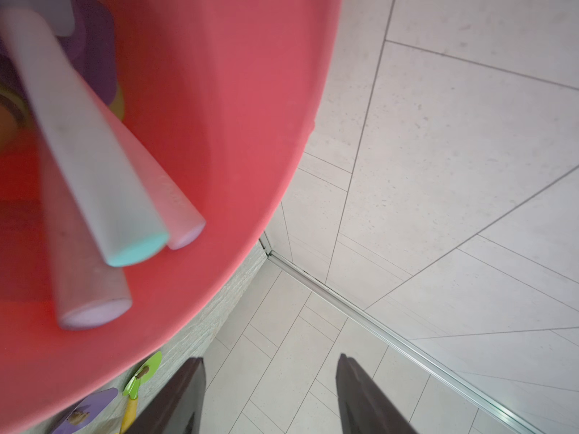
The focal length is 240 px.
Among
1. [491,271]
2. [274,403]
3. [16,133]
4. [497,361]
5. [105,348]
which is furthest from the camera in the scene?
[274,403]

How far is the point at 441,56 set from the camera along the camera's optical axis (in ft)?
0.51

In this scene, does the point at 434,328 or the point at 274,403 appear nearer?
the point at 434,328

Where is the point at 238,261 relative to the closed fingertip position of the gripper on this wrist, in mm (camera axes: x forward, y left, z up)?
(54, 25, 29)

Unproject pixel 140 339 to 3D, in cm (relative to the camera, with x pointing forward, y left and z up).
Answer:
(10.6, 6.9, -5.3)

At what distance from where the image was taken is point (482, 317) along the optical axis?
35.8 cm

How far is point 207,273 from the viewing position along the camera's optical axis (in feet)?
0.46

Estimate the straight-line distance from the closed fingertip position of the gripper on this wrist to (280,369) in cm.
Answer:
72.1

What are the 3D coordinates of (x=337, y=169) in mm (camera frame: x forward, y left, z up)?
(291, -55, 51)

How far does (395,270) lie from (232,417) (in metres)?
0.62

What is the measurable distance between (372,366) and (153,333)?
2.464ft

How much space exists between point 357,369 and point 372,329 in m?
0.73

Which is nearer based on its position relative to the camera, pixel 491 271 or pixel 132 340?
pixel 132 340

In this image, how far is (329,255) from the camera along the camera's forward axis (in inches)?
21.17

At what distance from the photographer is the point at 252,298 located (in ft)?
2.59

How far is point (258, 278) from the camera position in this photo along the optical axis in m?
0.81

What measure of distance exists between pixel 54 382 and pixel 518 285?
370 millimetres

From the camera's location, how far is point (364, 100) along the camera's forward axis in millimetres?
205

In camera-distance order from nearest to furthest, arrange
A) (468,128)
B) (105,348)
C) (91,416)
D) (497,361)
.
(105,348) < (468,128) < (91,416) < (497,361)

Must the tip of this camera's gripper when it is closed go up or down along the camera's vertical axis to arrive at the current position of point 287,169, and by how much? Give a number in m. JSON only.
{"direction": "up", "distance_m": 0.081}

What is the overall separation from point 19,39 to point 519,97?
9.73 inches

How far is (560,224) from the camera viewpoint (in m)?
0.19

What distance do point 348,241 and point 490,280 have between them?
189 mm

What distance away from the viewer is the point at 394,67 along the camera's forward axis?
174mm

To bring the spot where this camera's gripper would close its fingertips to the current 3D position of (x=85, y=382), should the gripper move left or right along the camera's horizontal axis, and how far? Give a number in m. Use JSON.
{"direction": "left", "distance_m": 0.070}

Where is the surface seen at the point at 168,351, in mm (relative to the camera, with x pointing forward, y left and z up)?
(495, 262, -272)
